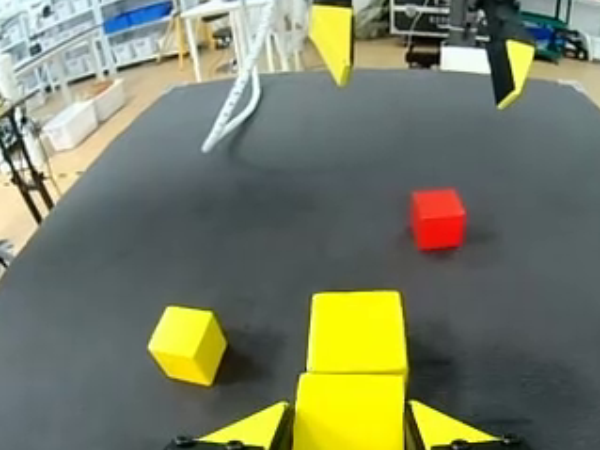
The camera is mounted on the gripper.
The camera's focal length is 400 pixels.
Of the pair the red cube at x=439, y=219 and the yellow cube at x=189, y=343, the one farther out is the red cube.
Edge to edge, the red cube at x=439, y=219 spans 0.04 m.
